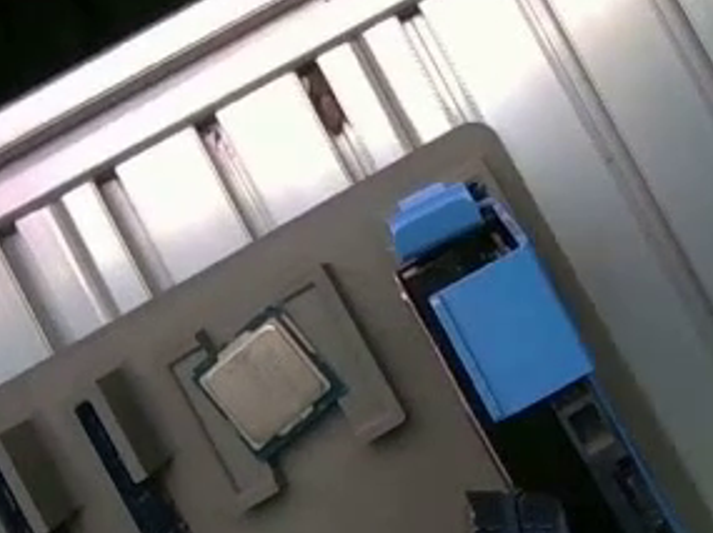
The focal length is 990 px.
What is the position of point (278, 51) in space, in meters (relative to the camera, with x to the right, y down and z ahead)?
(-0.027, -0.075, 0.340)

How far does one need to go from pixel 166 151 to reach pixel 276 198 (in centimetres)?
4.2

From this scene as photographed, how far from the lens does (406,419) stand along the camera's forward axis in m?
0.336

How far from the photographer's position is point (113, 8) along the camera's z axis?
45.34 inches

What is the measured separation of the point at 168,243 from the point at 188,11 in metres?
0.080

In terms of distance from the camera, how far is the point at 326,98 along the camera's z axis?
34.3 centimetres

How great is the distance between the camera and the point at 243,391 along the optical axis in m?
0.330

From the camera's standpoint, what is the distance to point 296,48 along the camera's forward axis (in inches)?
13.37

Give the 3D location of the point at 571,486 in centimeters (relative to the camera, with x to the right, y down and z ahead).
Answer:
(4.0, 4.0, 18.5)

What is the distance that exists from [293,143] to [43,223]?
91 millimetres

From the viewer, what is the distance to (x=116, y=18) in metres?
1.152

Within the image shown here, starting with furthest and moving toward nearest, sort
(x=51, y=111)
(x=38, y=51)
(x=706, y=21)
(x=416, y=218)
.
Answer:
(x=38, y=51)
(x=51, y=111)
(x=706, y=21)
(x=416, y=218)

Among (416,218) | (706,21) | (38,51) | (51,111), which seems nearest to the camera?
(416,218)

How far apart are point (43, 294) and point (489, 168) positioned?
0.160 metres

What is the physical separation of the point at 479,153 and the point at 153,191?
113mm

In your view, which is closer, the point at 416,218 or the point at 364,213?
the point at 416,218

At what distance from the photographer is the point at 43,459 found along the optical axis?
13.60 inches

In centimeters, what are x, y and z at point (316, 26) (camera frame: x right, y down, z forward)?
(-1.4, -8.3, 33.8)

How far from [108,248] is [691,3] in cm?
21.8

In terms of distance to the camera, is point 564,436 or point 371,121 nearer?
point 564,436

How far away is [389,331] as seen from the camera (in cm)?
33.4

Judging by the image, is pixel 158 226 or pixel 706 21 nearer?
pixel 706 21

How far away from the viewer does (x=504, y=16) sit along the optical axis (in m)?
0.330
